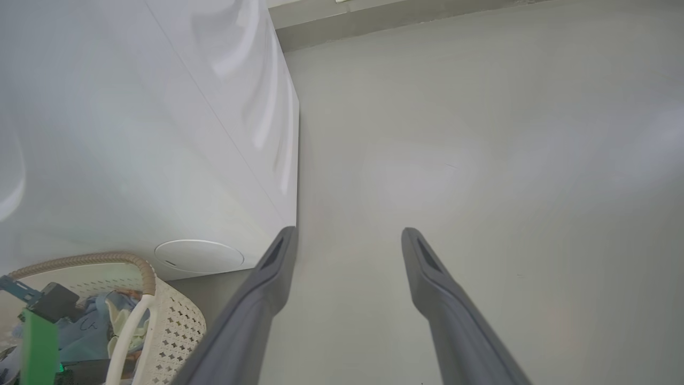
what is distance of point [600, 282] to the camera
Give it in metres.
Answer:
0.31 m
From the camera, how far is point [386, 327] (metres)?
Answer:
0.34 m
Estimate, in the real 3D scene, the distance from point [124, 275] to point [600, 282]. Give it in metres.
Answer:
0.60 m
